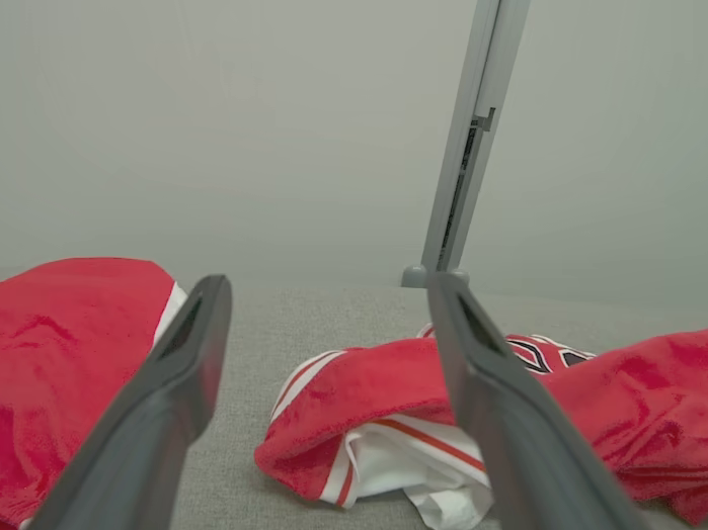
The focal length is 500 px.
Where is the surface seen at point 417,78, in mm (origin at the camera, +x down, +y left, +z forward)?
(-258, -88, 678)

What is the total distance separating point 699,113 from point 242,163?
0.686m

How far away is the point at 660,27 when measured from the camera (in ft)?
2.228

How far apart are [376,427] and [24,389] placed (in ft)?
0.619

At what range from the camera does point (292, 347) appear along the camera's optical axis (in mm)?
342

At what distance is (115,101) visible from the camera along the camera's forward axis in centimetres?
64.6

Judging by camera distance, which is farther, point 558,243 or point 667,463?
point 558,243

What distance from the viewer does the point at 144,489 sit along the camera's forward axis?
0.207ft

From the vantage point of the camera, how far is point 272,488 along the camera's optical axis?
0.780 ft

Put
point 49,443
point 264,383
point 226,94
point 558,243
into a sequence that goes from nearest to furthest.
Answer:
point 49,443, point 264,383, point 226,94, point 558,243

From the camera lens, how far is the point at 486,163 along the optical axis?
740mm

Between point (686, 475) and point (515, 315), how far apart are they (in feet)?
0.722

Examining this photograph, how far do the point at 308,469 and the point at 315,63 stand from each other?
565 mm

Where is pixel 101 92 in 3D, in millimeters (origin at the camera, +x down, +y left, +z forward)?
(-231, 336, 639)

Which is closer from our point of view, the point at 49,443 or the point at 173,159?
the point at 49,443

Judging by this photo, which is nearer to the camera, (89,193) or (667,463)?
(667,463)

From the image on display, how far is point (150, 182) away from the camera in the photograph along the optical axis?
698 mm

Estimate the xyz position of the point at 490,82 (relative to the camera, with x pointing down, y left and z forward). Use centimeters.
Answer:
(-25.7, -19.2, 69.2)

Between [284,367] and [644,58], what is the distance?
27.37 inches

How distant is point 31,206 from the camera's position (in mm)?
693

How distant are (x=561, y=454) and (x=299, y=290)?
37.3 centimetres

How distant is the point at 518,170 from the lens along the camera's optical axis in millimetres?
749

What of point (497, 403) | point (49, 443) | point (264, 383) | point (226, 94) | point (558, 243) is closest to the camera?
point (497, 403)
